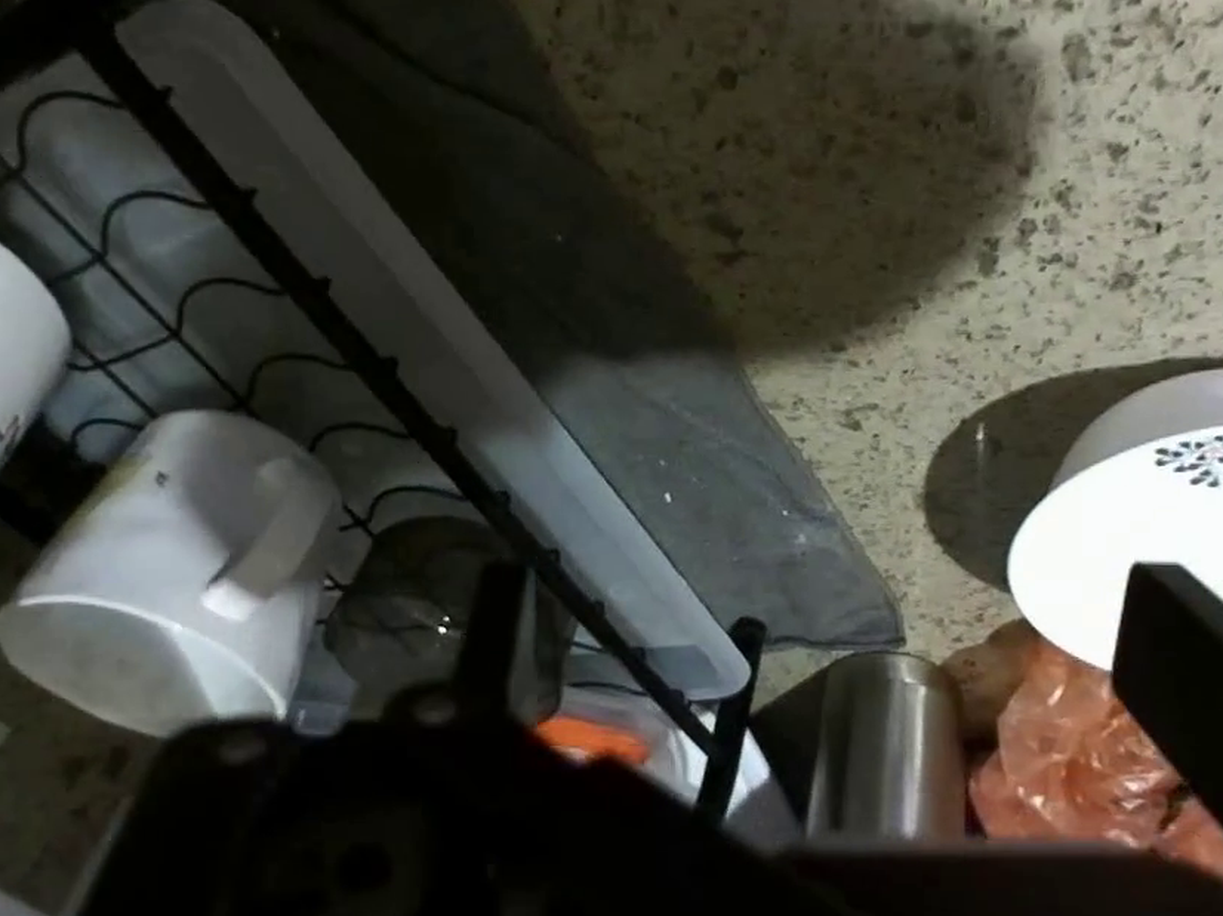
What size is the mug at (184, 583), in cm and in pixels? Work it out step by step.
True size ≈ 12.9 cm
Endpoints: (109, 720), (271, 429)
Size in pixels = sqrt((271 - 109)^2 + (720 - 429)^2) = 333 px
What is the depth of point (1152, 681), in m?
0.15
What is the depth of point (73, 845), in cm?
49.6
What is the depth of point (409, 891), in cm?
11.6
